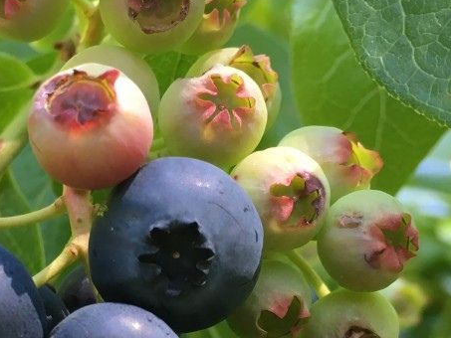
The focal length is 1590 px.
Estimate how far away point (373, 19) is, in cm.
14.2
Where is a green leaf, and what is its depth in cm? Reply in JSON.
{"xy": [344, 76], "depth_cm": 17.2}
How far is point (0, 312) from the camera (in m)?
0.12
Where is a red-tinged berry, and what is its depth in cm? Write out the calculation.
Location: (90, 127)
Edge pixels: (54, 76), (126, 177)
Size in pixels = sqrt((126 - 54)^2 + (177 - 76)^2) = 124 px
Physical size: about 1.0 cm
Depth = focal length * physical size / size in pixels = 1590 * 1.0 / 124 = 12.8 cm
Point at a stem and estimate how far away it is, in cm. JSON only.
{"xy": [22, 218], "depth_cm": 14.1}
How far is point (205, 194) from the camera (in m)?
0.13
